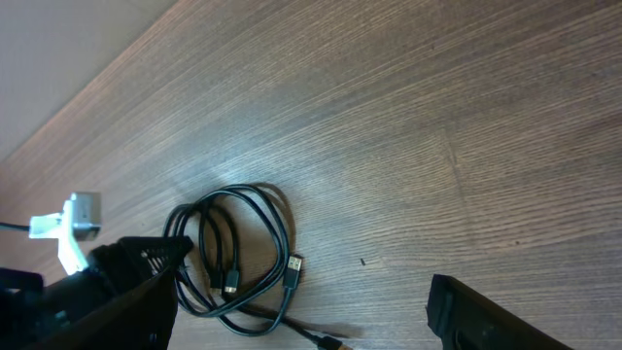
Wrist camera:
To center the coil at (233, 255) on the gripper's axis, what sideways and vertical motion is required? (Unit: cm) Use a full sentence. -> The sideways and vertical offset from the gripper's axis to the coil at (233, 255) is 8.4 cm left and 15.6 cm down.
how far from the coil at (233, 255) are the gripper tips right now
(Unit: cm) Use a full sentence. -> Right now, the coil at (233, 255) is 27.4 cm from the gripper tips.
